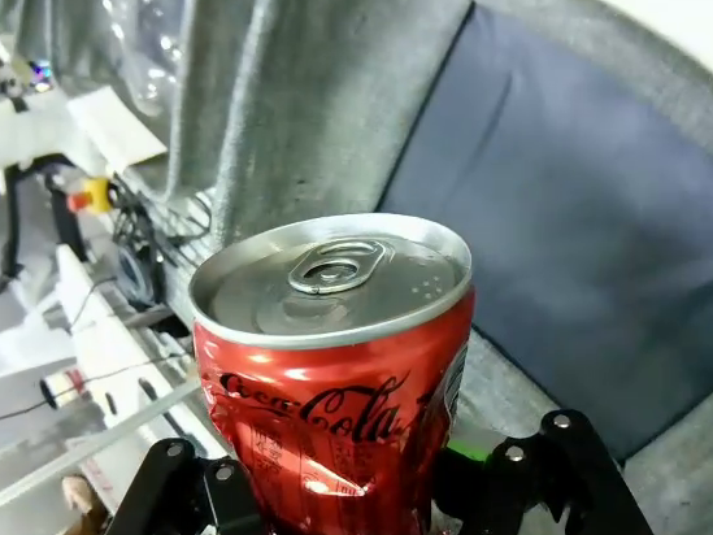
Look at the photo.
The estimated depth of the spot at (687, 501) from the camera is 7.4 inches.
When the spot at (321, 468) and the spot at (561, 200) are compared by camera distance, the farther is the spot at (561, 200).
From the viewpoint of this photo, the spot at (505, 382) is 10.3 inches away.
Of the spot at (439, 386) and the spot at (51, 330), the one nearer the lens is the spot at (439, 386).
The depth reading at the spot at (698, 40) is 5.3 inches.
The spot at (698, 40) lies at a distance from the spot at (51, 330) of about 43.9 inches.
